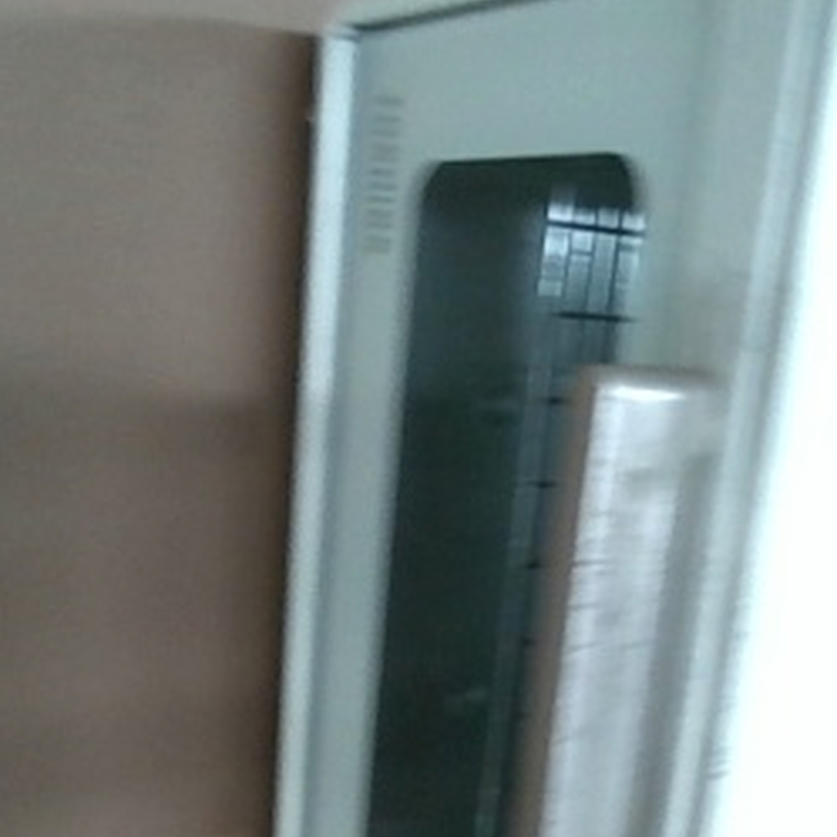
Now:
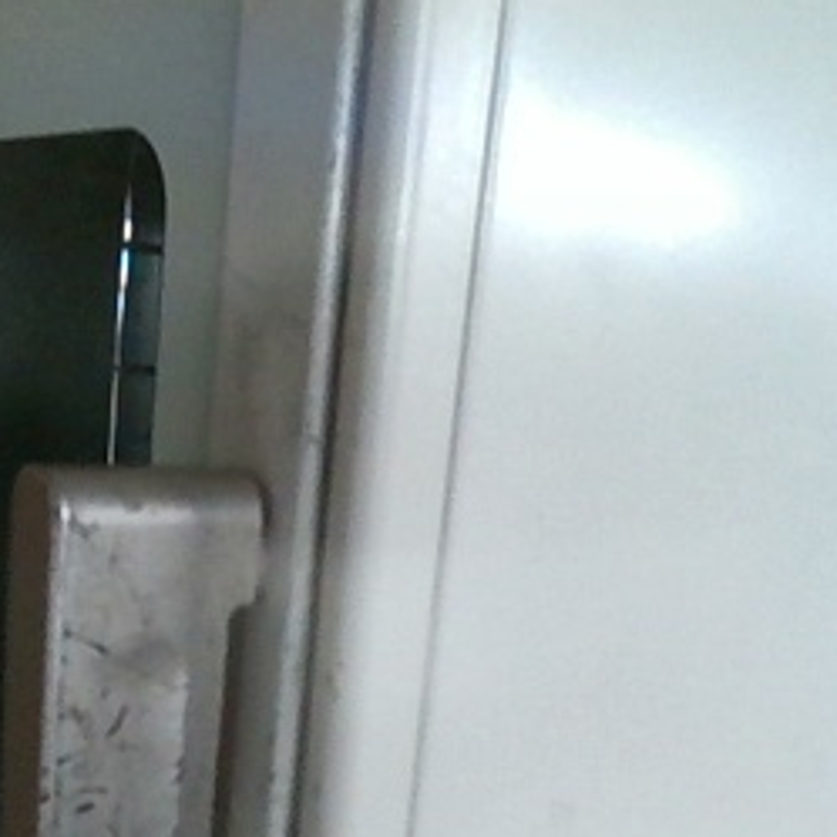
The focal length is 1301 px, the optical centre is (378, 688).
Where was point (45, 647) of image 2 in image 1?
[588, 471]
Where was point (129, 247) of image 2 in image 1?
[609, 229]
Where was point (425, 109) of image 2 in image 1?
[834, 144]
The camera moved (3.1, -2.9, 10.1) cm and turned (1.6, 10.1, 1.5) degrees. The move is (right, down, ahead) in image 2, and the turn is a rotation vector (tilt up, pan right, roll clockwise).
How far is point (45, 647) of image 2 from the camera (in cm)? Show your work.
Match in image 1: (588, 471)
Lens distortion: small
Corrected for the turn = (588, 471) rotated by (-1.6, -10.1, -1.5) degrees = (351, 508)
Parallax in x = 351 - 45 = 306 px
Pixels from centre = 351 - 378 = -27 px
Depth = (focal length · move right - pixels from centre · move ahead) / parallax = (1301 · 3.1 - (-27) · 10.1) / 306 = (4033.1 - (-272.7)) / 306 = 4305.8 / 306 = 14.1 cm
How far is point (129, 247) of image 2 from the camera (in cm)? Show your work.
Match in image 1: (609, 229)
Lens distortion: small
Corrected for the turn = (609, 229) rotated by (-1.6, -10.1, -1.5) degrees = (365, 273)
Parallax in x = 365 - 129 = 236 px
Pixels from centre = 365 - 378 = -13 px
Depth = (focal length · move right - pixels from centre · move ahead) / parallax = (1301 · 3.1 - (-13) · 10.1) / 236 = (4033.1 - (-131.3)) / 236 = 4164.4 / 236 = 17.6 cm
